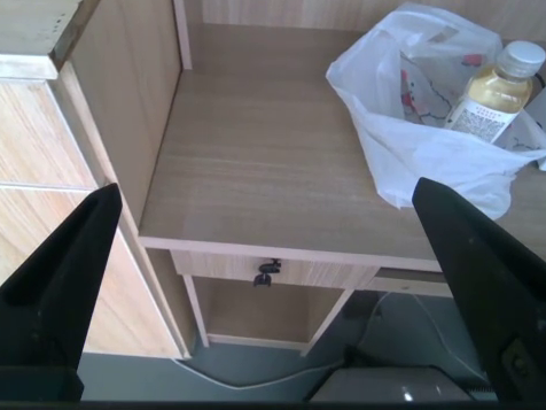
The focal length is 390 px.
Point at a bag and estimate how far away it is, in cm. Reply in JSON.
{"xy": [399, 76], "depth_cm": 57.9}
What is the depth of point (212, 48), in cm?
66.9
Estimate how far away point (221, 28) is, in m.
0.70
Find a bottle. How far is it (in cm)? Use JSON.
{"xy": [484, 113], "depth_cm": 42.0}
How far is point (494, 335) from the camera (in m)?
0.09
